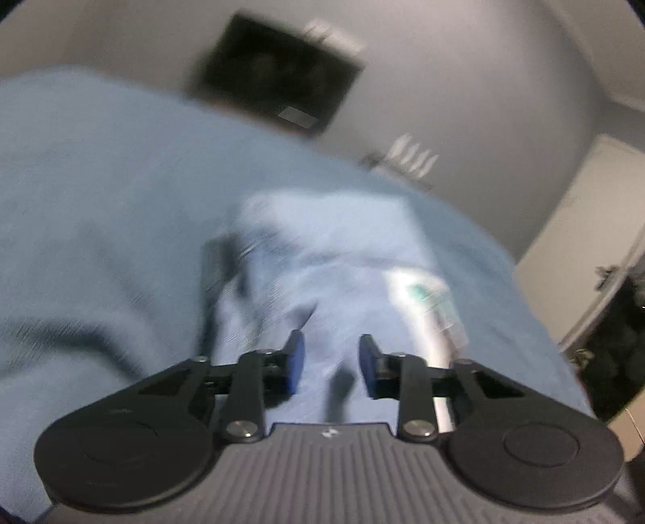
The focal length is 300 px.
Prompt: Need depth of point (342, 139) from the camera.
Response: 1.89 m

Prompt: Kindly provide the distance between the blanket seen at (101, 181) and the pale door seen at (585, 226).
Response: 3.25 m

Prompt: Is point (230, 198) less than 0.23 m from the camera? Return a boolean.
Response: false

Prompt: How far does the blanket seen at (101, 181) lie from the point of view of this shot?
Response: 0.28 m

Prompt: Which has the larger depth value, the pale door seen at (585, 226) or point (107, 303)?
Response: the pale door seen at (585, 226)

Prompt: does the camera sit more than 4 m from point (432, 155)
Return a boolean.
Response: false

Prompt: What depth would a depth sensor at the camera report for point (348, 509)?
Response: 0.04 m

